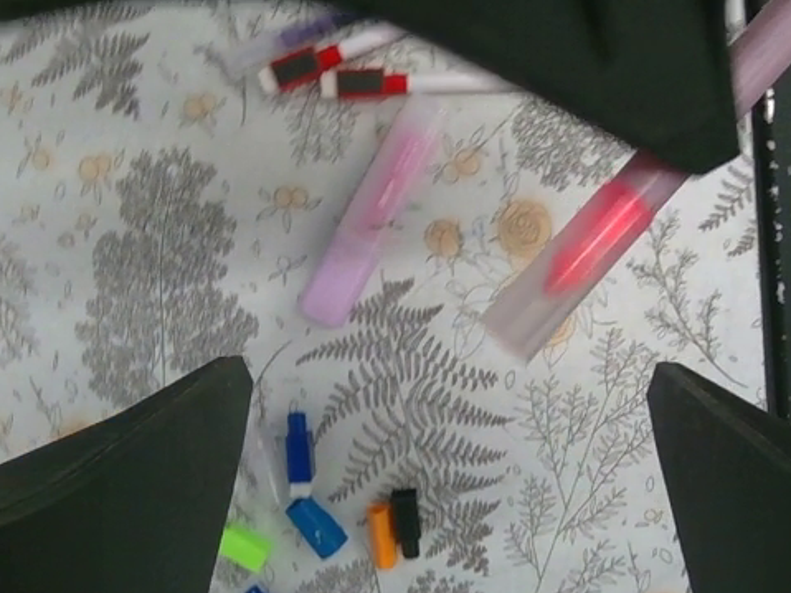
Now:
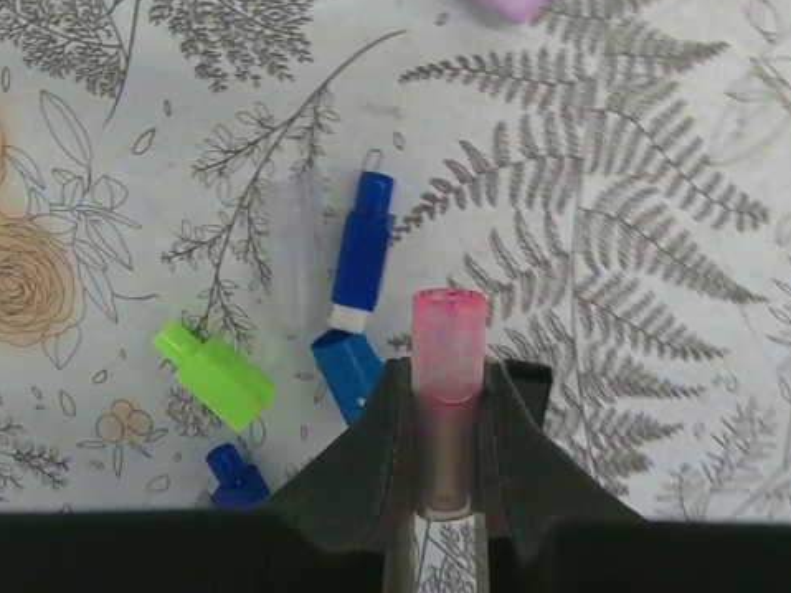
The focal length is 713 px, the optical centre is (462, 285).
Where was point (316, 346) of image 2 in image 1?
[288, 511]
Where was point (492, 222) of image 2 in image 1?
[361, 419]
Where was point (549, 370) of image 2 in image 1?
[416, 491]
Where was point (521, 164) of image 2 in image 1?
[366, 387]
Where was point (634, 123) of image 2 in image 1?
[414, 351]
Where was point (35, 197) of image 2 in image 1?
hidden
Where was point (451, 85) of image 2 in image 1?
[321, 359]
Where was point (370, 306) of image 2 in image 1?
[310, 479]
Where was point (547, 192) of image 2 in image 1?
[383, 397]
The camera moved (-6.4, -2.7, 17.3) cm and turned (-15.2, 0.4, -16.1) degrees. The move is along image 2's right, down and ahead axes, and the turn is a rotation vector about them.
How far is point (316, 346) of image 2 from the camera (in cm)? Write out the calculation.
In image 1: (288, 511)
Lens distortion: small
With the camera's turn undone = (288, 511) rotated by (15.2, -0.4, 16.1) degrees = (261, 262)
Parallax in y = 262 - 346 = -84 px
Pixels from centre = 262 - 285 = -23 px
Depth = (focal length * move down - pixels from centre * move ahead) / parallax = (713 * (-2.7) - (-23) * 17.3) / (-84) = (-1925.1 - (-397.9)) / (-84) = -1527.2 / (-84) = 18.2 cm
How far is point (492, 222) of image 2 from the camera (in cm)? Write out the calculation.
In image 1: (361, 419)
Lens distortion: small
With the camera's turn undone = (361, 419) rotated by (15.2, -0.4, 16.1) degrees = (350, 197)
Parallax in x = 350 - 492 = -142 px
Pixels from centre = 350 - 462 = -112 px
Depth = (focal length * move right - pixels from centre * move ahead) / parallax = (713 * (-6.4) - (-112) * 17.3) / (-142) = (-4563.2 - (-1937.6)) / (-142) = -2625.6 / (-142) = 18.5 cm
